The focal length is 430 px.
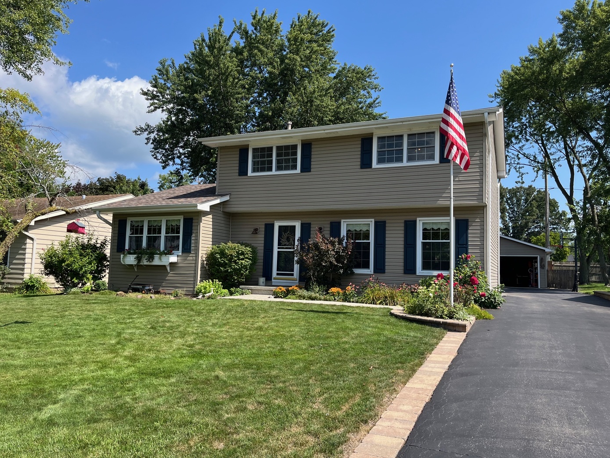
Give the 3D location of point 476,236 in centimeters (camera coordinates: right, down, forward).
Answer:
(478, 20, 1193)

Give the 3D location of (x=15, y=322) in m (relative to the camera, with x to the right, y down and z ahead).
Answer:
(-5.68, 1.84, 8.33)

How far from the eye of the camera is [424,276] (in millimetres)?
12258

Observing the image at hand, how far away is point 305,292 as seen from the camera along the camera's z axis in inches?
479

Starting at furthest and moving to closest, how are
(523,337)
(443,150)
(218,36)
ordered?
(218,36) > (443,150) > (523,337)

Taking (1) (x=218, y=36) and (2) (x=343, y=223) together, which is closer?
(2) (x=343, y=223)

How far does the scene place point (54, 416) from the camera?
3.76m

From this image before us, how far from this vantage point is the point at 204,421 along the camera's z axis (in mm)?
3586

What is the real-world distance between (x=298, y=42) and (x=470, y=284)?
2104cm

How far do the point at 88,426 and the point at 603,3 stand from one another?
29.9m

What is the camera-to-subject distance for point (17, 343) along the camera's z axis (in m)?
6.63

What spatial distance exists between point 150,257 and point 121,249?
173 centimetres

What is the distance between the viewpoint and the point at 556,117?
2593cm

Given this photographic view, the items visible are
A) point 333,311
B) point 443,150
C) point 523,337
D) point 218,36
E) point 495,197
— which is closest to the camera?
point 523,337

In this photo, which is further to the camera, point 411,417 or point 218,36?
point 218,36

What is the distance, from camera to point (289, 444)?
315 cm

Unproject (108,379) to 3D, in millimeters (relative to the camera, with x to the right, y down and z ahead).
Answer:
(-2220, 1705, 4819)

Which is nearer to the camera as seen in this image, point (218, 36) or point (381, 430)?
point (381, 430)

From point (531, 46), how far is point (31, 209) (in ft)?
94.9

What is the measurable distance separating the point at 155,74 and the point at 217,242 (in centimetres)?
1677

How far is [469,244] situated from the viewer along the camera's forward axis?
12.0 metres

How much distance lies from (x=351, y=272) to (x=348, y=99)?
18.1 m

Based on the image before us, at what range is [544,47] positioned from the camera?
1016 inches
